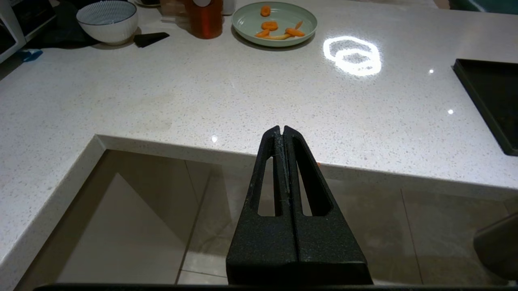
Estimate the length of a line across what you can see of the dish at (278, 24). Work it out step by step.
Actual size ≈ 19.8 cm
Edges: (232, 22), (316, 26)
Size in pixels = √((316 − 232)² + (26 − 22)²) = 84 px
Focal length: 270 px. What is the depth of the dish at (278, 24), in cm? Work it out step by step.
Depth = focal length × actual size ÷ size in pixels = 270 × 19.8 ÷ 84 = 63.6 cm
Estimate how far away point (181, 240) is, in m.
0.97
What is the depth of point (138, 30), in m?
0.61
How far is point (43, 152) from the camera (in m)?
0.39
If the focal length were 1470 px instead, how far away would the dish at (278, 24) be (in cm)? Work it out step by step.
Depth = focal length × actual size ÷ size in pixels = 1470 × 19.8 ÷ 84 = 346.5 cm
